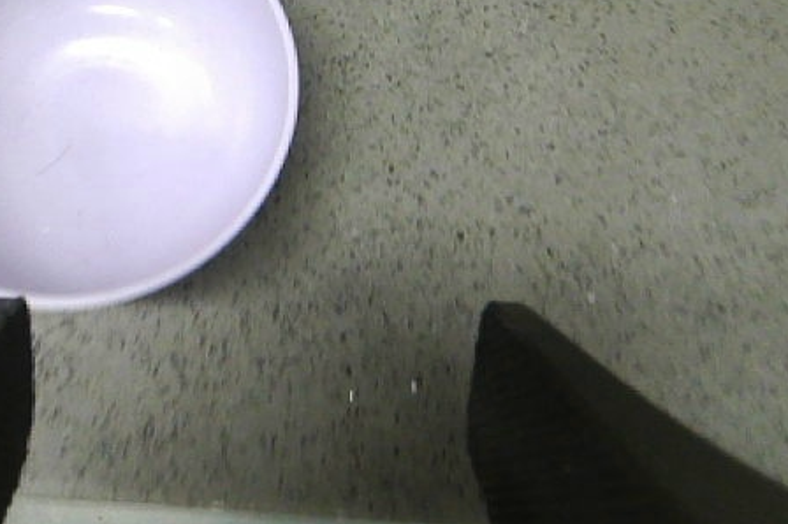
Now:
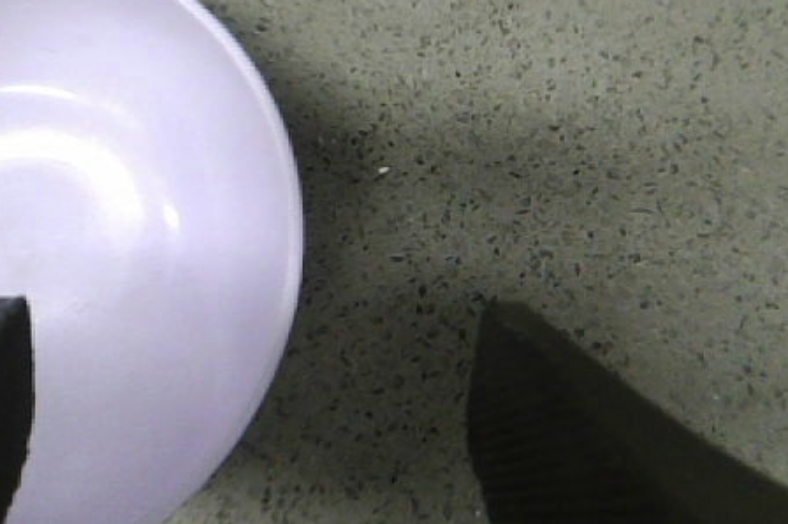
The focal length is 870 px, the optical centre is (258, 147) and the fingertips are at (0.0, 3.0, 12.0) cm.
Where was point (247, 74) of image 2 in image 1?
out of view
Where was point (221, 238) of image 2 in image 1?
[240, 113]
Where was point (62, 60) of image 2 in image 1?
out of view
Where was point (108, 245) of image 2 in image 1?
[161, 117]
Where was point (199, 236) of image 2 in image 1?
[225, 112]
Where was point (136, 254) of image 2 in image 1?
[180, 124]
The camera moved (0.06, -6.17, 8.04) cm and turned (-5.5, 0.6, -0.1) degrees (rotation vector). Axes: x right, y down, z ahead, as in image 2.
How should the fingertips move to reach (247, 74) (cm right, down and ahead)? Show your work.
Same point in image 1: out of view, so can't triangulate
Depth by eye: about 18.7 cm
Right of the camera = (x - centre x) * depth / focal length = (247 - 258) * 18.7 / 870 = -0.2 cm
Down from the camera = (y - centre y) * depth / focal length = (74 - 147) * 18.7 / 870 = -1.6 cm
Offset = (right, down, depth) - fingertips = (-0.2, -1.6, 18.7) - (0.0, 3.0, 12.0) = (-0.2, -4.6, 6.7) cm
Between the fingers? no
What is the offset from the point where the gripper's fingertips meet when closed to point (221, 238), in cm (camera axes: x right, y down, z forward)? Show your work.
Same point in image 1: (240, 113)
Lens distortion: small
Corrected for the turn = (240, 113) rotated by (5.5, -0.6, 0.1) degrees = (231, 29)
Shift in y = 29 - 238 = -209 px
Pixels from centre = 29 - 147 = -118 px
Depth = (focal length * move down - pixels from centre * move ahead) / shift = (870 * (-6.17) - (-118) * 8.04) / (-209) = (-5367.9 - (-948.72)) / (-209) = -4419.18 / (-209) = 21.1 cm
Right of the camera = (x - centre x) * depth / focal length = (221 - 258) * 21.1 / 870 = -0.9 cm
Down from the camera = (y - centre y) * depth / focal length = (238 - 147) * 21.1 / 870 = 2.2 cm
Offset = (right, down, depth) - fingertips = (-0.9, 2.2, 21.1) - (0.0, 3.0, 12.0) = (-0.9, -0.8, 9.1) cm
Between the fingers? no
